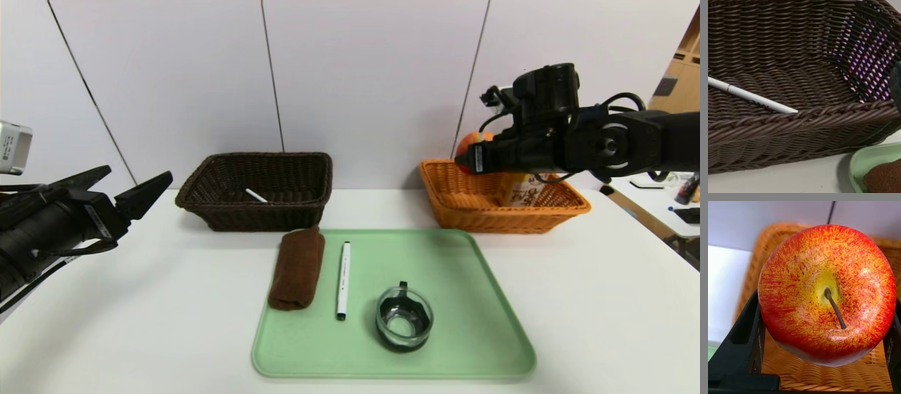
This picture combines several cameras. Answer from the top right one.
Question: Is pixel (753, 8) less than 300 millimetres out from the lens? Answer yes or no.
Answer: No.

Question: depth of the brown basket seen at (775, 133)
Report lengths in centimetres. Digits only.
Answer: 29.4

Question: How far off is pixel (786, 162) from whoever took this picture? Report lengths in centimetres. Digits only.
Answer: 38.5

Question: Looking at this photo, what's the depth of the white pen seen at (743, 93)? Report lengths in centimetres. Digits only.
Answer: 42.5

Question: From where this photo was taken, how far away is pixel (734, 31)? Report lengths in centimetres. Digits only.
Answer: 43.4

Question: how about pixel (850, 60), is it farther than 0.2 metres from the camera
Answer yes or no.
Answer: Yes.

